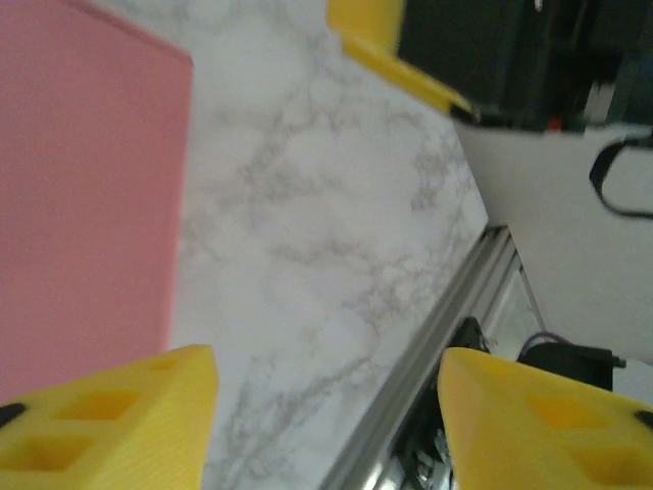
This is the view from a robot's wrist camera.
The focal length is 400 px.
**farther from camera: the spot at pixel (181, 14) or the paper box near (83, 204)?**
spot at pixel (181, 14)

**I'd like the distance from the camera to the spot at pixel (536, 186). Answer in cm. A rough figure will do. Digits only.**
57

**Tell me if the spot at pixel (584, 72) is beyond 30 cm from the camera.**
No

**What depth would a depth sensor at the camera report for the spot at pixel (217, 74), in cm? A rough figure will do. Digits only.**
28

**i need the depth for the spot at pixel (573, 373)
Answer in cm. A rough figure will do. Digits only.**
32

